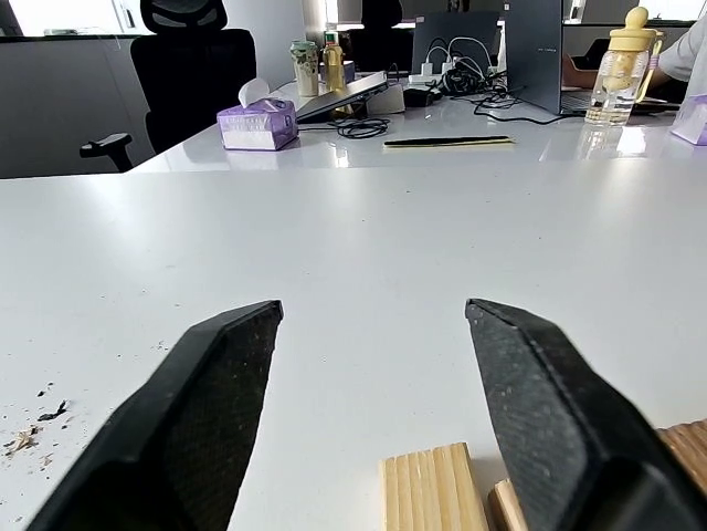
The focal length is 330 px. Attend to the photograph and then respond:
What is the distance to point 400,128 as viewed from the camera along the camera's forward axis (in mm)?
765

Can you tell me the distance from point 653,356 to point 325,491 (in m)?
0.213

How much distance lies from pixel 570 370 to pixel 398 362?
154mm

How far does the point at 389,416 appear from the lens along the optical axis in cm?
17.9

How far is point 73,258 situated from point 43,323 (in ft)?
0.351

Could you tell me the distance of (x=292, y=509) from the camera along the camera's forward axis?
0.143 meters

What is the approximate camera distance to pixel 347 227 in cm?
37.4

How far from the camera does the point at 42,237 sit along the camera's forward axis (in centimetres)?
36.6

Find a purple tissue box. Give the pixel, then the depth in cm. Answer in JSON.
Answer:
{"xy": [256, 123], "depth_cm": 60.7}

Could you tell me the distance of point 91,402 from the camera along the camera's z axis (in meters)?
0.190

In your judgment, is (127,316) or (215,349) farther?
(127,316)

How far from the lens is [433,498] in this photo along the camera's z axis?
13.0 centimetres

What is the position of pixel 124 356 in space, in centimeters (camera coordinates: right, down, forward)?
(-15.6, 4.6, 21.9)

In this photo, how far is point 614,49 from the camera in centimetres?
57.2

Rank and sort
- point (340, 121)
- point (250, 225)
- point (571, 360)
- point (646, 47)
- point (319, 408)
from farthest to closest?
point (340, 121)
point (646, 47)
point (250, 225)
point (319, 408)
point (571, 360)

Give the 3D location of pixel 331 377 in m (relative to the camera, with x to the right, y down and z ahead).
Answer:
(-0.019, 0.055, 0.200)

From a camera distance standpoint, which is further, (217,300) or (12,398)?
(217,300)

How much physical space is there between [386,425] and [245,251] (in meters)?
0.229
